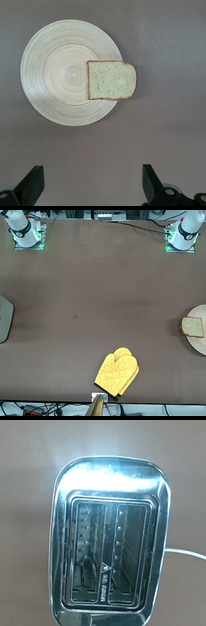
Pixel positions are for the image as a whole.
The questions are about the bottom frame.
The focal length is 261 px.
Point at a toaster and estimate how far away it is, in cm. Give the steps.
Location: (108, 553)
Opposite edges: (50, 541), (165, 550)
Size in the image = sqrt((165 - 50)^2 + (550 - 541)^2) = 115 px
Physical size: about 15.6 cm
Distance = focal length * physical size / size in the image = 261 * 15.6 / 115 = 35.4 cm
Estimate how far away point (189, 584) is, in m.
0.555
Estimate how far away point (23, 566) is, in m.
0.543
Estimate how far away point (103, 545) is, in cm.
34.6
